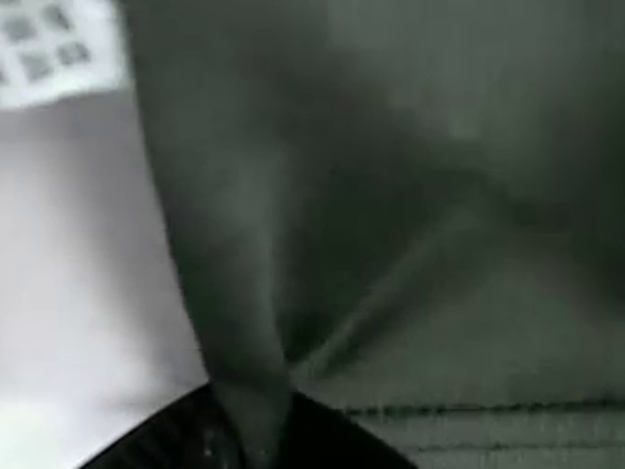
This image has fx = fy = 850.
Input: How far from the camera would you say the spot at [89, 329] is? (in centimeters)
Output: 10.9 cm.
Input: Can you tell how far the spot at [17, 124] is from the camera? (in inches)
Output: 3.8 in.
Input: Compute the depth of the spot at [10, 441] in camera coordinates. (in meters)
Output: 0.117 m.
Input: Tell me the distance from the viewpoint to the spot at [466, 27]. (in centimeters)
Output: 10.1 cm.
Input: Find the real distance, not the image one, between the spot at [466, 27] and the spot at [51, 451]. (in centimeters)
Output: 7.9 cm.
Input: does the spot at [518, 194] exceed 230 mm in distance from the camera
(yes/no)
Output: No.
